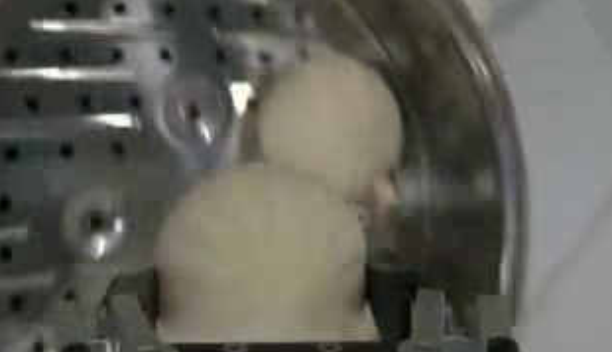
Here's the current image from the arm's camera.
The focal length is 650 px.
Of the surface at (48, 264) and the surface at (418, 75), which sits deeper in the scene? Answer in a sentence.
The surface at (418, 75) is the farther one.
Check whether the distance from the camera to the basket floor at (26, 156) is below 60cm. (Y/N)
Y.
What's the distance to the surface at (115, 227) from the camera position? Tell me briefly.
Depth: 31.6cm.
Tell me how far into the scene the surface at (158, 183) sits, measured from the camera. Tell me briefly.
32.5cm from the camera.
How far is the surface at (307, 162) from where the picture was taken? Tell me briefly.
Estimated at 32.1cm.
Say how far the surface at (418, 75) is from the basket floor at (26, 156). Tell me briefly.
~20.7cm
Depth check: is the surface at (603, 219) in front of the surface at (241, 132) from the camera's point of view? (Y/N)
N.
